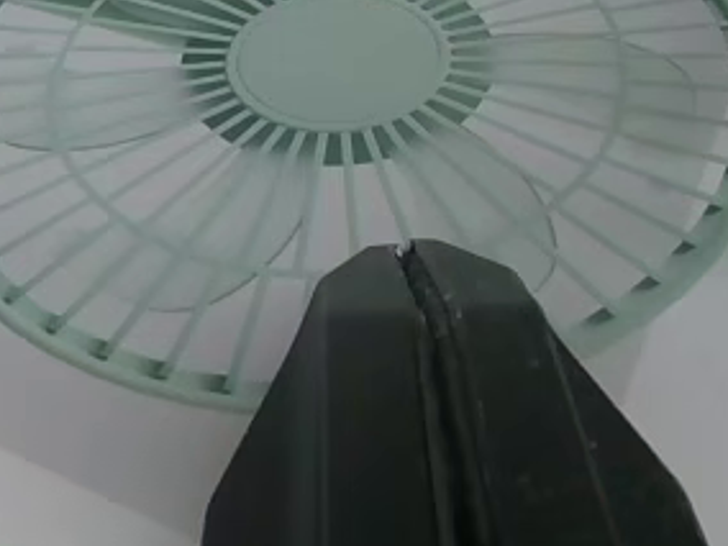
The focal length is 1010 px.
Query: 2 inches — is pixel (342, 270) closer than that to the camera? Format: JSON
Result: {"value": false}
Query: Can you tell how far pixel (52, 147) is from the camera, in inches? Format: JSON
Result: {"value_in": 4.8}
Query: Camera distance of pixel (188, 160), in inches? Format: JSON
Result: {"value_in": 4.7}
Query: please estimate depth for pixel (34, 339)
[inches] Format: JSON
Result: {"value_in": 4.0}
